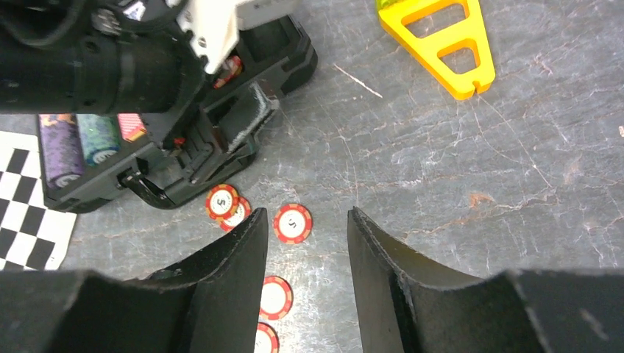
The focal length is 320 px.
I want to know how far the spot at pixel (332, 251) is from the camera. In cm, please. Tell me briefly.
Depth: 29.9 cm.
Which object has the greater depth, the spot at pixel (179, 48) or the spot at pixel (300, 292)? Tell me briefly.
I think the spot at pixel (300, 292).
Is the spot at pixel (196, 196) less than 50 cm out from the lens? Answer yes or no.
Yes
